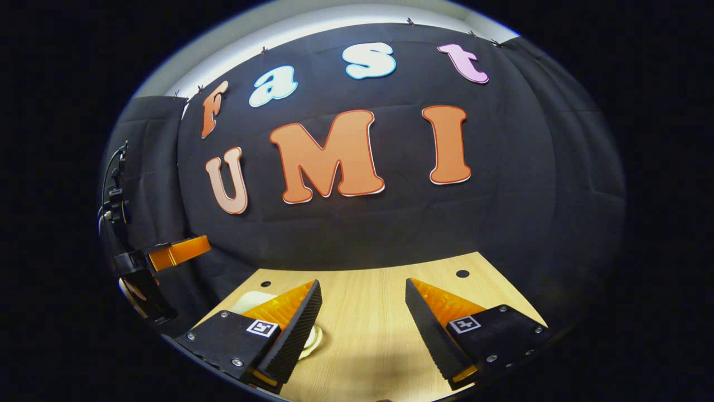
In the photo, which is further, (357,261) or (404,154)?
(357,261)

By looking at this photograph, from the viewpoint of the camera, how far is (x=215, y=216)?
0.706 meters

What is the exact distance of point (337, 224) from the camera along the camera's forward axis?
2.170 ft

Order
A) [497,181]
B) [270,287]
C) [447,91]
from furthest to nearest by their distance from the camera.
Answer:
[270,287] → [497,181] → [447,91]

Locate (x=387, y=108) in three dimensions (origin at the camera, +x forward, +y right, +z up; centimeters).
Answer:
(49.2, 9.7, 35.7)

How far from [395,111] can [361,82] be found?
169 millimetres

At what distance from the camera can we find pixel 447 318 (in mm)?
79

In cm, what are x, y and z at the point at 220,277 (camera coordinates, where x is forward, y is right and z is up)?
(77.9, -85.5, -50.5)

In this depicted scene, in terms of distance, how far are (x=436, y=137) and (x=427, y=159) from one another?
0.094 metres

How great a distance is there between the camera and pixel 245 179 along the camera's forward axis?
0.628 m

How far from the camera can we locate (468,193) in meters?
0.569

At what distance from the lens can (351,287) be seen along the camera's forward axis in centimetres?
63.3

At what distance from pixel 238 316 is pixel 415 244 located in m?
0.675

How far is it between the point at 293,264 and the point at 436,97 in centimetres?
97.5

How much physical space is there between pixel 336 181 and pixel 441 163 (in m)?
0.362

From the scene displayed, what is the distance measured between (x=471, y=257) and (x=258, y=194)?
0.946m

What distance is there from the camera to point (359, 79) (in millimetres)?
465

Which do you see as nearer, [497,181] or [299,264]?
[497,181]

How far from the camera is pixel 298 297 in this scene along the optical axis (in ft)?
0.382

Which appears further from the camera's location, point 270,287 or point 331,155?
point 270,287

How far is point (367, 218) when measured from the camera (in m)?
0.640

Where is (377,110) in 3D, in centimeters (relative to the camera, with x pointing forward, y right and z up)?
(49.8, 6.5, 34.6)

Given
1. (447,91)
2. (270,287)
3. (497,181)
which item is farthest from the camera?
(270,287)
